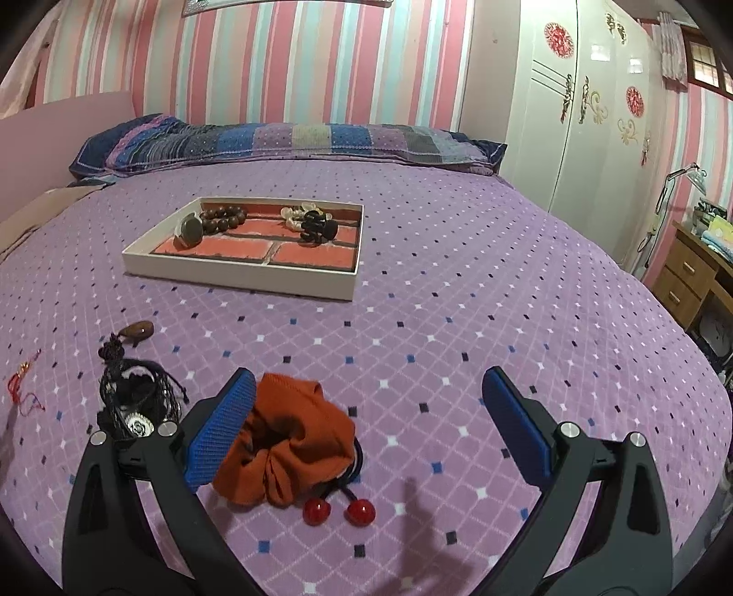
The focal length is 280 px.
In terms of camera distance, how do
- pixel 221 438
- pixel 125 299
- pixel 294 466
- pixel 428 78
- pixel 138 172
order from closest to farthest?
1. pixel 221 438
2. pixel 294 466
3. pixel 125 299
4. pixel 138 172
5. pixel 428 78

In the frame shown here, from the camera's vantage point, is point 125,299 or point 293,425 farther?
point 125,299

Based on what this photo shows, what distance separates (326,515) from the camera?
0.122 metres

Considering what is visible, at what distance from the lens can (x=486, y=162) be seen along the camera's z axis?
1168 millimetres

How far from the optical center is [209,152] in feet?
3.130

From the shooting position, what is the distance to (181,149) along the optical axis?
36.67 inches

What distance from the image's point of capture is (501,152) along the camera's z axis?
1.133m

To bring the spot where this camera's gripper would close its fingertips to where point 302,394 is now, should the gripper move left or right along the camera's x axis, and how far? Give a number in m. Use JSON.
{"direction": "left", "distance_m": 0.032}

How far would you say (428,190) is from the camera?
78.7 centimetres

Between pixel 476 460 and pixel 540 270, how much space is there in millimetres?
378

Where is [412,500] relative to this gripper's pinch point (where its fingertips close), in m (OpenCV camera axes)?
(0.027, 0.090, 0.008)

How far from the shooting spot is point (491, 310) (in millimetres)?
312

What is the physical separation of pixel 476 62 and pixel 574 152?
814mm

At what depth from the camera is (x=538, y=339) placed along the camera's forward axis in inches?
10.70

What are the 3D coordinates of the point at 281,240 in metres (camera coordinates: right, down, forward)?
(-0.128, -0.079, 0.416)

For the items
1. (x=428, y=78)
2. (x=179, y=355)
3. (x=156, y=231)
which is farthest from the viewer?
(x=428, y=78)

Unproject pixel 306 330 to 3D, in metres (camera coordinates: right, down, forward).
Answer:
(-0.056, 0.036, 0.263)

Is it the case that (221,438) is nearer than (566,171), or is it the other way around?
(221,438)

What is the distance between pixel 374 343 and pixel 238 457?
161 mm

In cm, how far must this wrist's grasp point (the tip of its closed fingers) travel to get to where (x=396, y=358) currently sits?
11.7

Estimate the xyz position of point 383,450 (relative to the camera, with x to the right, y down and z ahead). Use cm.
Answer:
(1.2, 10.5, 16.8)

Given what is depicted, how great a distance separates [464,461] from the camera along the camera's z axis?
16.0cm

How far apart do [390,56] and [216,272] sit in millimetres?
1771

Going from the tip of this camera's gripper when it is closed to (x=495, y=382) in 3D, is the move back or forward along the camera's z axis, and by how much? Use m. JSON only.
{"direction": "back", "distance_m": 0.033}

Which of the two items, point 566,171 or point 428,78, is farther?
point 428,78

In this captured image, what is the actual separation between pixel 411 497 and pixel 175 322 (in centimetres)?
26.4

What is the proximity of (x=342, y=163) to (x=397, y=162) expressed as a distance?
0.811 feet
